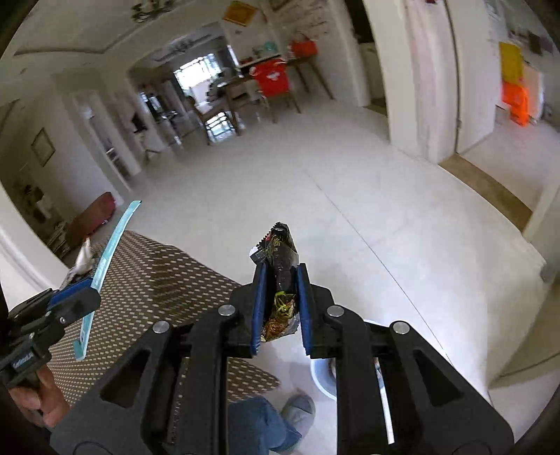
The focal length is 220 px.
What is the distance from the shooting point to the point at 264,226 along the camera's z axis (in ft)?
4.552

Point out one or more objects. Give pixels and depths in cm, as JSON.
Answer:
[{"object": "tiled floor", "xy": [350, 195], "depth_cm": 132.4}, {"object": "crumpled black snack wrapper", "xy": [280, 259], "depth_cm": 11.9}]

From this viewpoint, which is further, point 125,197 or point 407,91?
point 125,197

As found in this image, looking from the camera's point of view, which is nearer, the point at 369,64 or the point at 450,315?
the point at 450,315

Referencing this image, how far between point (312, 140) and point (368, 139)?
0.563 meters

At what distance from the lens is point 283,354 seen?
792 mm

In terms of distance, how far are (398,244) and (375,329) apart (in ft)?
3.506

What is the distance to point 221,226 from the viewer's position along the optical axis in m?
1.535

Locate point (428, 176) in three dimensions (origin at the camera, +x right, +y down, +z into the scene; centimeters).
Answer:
(100.7, -28.5, 120.4)

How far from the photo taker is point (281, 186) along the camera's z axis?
1.631 meters

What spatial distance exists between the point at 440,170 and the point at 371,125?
927 millimetres

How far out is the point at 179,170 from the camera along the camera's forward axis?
270.7 centimetres

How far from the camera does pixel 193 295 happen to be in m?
0.328

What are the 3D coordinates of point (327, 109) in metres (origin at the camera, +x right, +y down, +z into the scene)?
(0.613, -1.429, 2.525)

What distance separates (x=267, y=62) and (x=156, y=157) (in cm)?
296.5

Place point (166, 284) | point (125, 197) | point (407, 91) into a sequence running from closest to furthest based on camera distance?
point (166, 284), point (407, 91), point (125, 197)

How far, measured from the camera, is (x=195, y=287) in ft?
1.130

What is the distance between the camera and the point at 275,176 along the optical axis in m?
1.752
